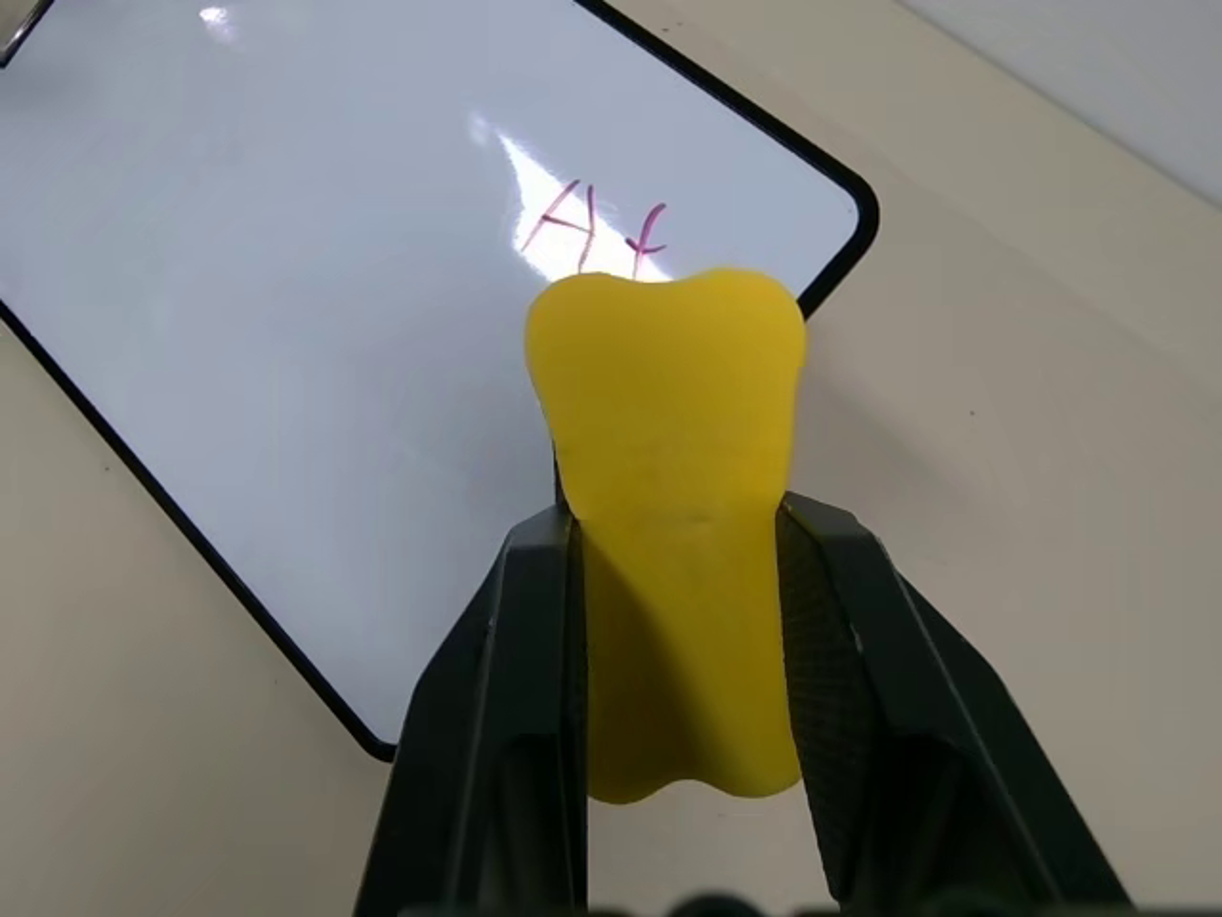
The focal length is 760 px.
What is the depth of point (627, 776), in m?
0.095
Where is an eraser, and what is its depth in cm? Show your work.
Pixel: (669, 514)
Endpoints: (664, 281), (679, 779)
Span in pixels = √((679 - 664)² + (779 - 281)²) = 498 px
True span ≈ 6.4 cm
Distance from the camera = focal length × true span / span in pixels = 760 × 6.4 / 498 = 9.8 cm
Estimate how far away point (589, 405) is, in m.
0.096
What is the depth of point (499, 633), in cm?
6.9
